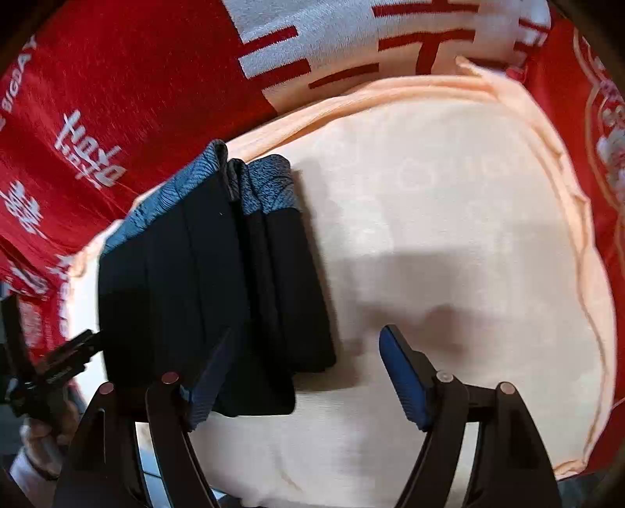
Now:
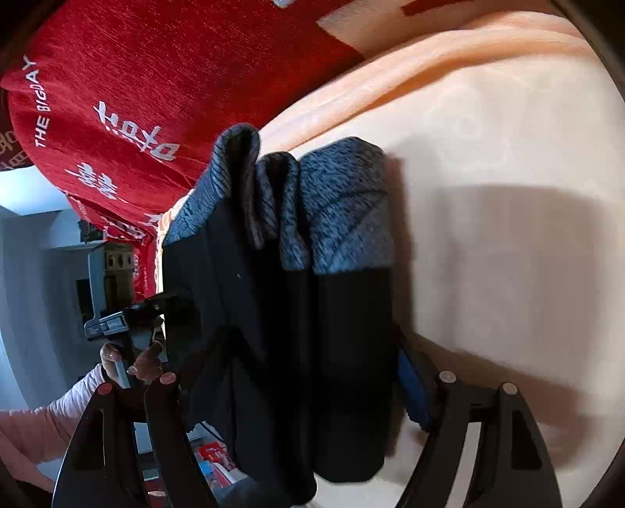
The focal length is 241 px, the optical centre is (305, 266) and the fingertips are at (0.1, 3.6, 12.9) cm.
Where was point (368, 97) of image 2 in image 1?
[280, 138]
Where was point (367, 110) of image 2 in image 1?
[278, 146]
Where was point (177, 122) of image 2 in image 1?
[138, 145]
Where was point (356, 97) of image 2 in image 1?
[272, 137]
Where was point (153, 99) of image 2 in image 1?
[128, 120]
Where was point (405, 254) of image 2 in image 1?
[307, 213]
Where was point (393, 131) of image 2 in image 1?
[294, 156]
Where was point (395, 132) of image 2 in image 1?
[295, 156]
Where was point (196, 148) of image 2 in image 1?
[136, 176]
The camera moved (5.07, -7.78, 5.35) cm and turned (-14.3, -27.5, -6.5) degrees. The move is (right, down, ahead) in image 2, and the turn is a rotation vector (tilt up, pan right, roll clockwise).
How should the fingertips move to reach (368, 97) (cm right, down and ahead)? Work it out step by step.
In image 1: (280, 138)
Lens distortion: too large to triangulate
Depth by eye ≈ 11.8 cm
Right of the camera ≈ 3.9 cm
Down from the camera ≈ -10.4 cm
Offset = (right, down, depth) - fingertips = (3.9, -10.4, 11.8) - (0.1, 3.6, 12.9) = (3.8, -14.0, -1.1) cm
Is that point where the fingertips would close? no
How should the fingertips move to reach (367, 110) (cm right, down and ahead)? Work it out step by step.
In image 1: (278, 146)
Lens distortion: too large to triangulate
Depth by eye ≈ 12.3 cm
Right of the camera ≈ 3.9 cm
Down from the camera ≈ -9.7 cm
Offset = (right, down, depth) - fingertips = (3.9, -9.7, 12.3) - (0.1, 3.6, 12.9) = (3.8, -13.3, -0.6) cm
Is that point where the fingertips would close? no
